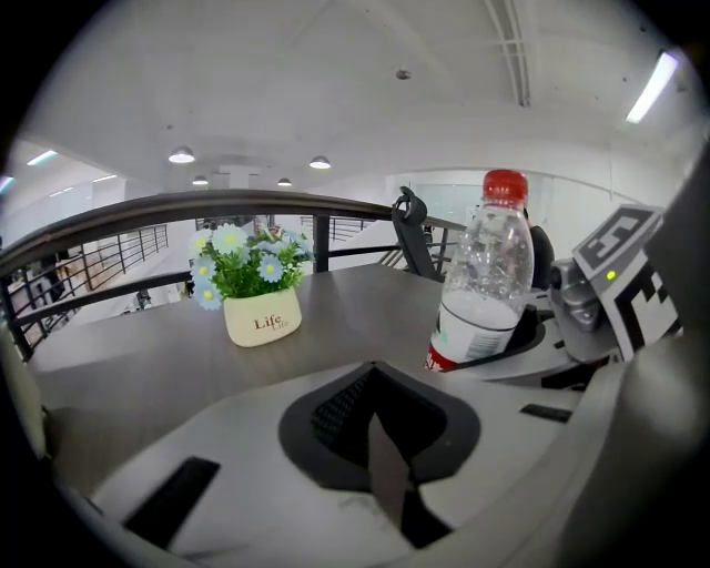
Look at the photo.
Prompt: How far away does point (x=366, y=194) sit from the point where this was shot?
A) 5.59 meters
B) 3.98 meters
Response: B

Prompt: For point (x=463, y=143) and point (x=443, y=322), how much farther from the camera is the first?
A) 0.96 meters
B) 4.21 meters
C) 2.01 meters
Response: C

Prompt: Is point (x=428, y=162) farther from the camera than point (x=483, y=144), or is it the other way around?
A) point (x=483, y=144)
B) point (x=428, y=162)
Response: B

Prompt: depth from camera for point (x=284, y=169)
A) 2.56 meters
B) 4.21 meters
Response: B

Prompt: Point (x=483, y=144) to point (x=443, y=322), how far?
A) 7.16 meters
B) 15.11 meters
C) 1.61 meters
D) 3.39 meters
Response: D

Prompt: What is the true 3D distance from point (x=366, y=194) to point (x=463, y=143)?
A) 2.48 meters
B) 4.62 meters
C) 8.63 meters
D) 16.12 meters
Response: A

Prompt: Tell me how far into the scene point (x=414, y=163) sits, measured from the camera.
A) 0.67 meters
B) 1.38 meters
C) 2.83 meters
Response: C

